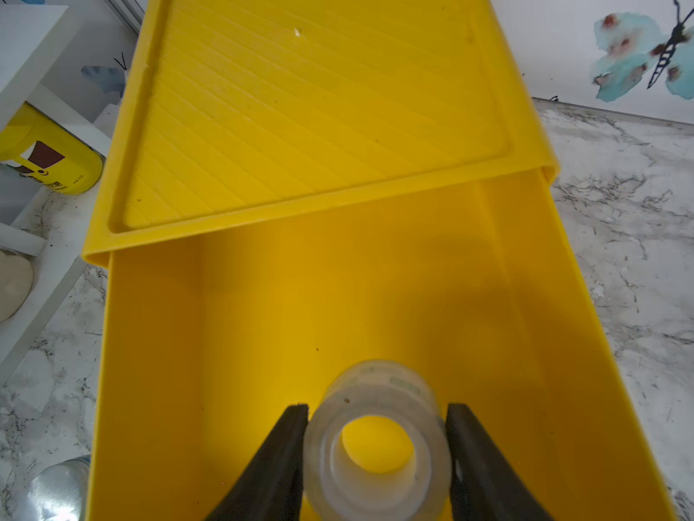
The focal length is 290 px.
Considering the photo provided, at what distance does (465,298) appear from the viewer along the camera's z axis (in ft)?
0.501

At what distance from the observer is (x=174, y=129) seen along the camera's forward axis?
14.2 cm

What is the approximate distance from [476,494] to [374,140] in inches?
4.35

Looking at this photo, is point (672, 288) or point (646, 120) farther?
point (646, 120)

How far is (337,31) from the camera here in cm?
14.2

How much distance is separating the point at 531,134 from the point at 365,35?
0.089m

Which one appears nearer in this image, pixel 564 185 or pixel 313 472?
pixel 313 472

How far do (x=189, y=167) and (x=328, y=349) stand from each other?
105 millimetres

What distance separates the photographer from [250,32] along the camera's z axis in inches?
6.10

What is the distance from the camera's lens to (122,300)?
0.432 ft

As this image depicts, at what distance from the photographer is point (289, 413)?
0.293 feet

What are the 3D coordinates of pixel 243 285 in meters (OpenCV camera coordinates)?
(-0.061, 0.014, 0.180)

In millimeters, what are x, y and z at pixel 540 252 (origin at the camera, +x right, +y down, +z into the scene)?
(82, -3, 117)

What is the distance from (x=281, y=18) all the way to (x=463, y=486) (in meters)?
0.201

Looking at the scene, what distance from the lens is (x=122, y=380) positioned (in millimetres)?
126

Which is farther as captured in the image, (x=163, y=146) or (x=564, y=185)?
(x=564, y=185)

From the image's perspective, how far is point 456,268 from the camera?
159mm

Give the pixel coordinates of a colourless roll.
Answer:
(378, 387)
